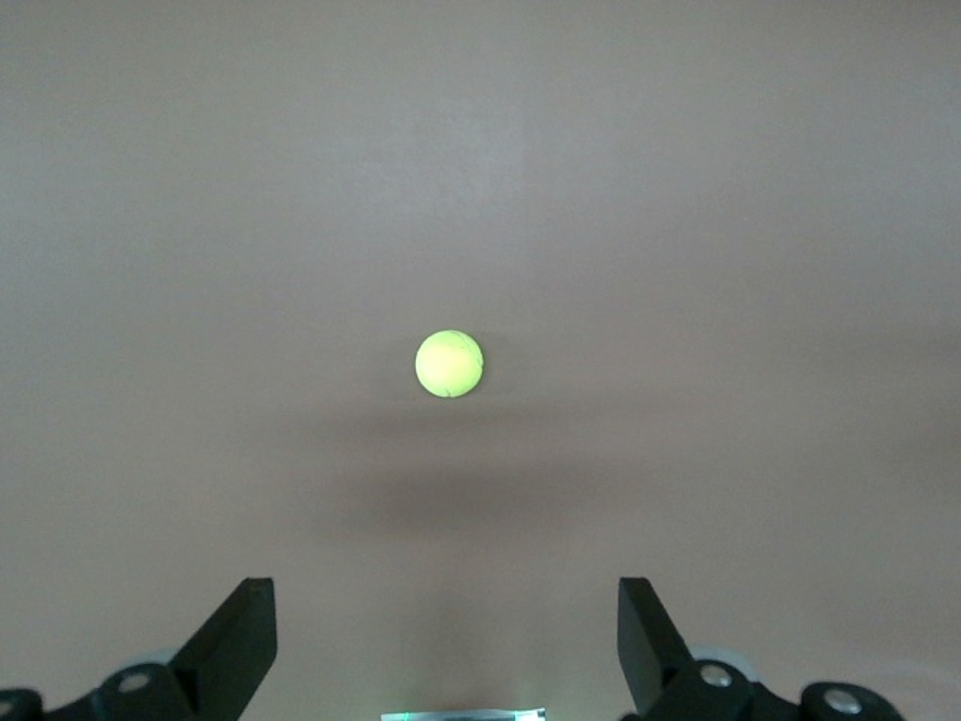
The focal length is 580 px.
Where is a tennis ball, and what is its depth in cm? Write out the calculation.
Position in the image: (448, 362)
Opposite edges: (415, 364), (484, 364)
Apparent span = 484 - 415 = 69 px
Actual span ≈ 6.8 cm
Depth = focal length × actual span / apparent span = 580 × 6.8 / 69 = 57.2 cm
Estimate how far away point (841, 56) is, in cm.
55.4
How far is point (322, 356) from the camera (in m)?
0.602
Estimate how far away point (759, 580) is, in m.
0.654
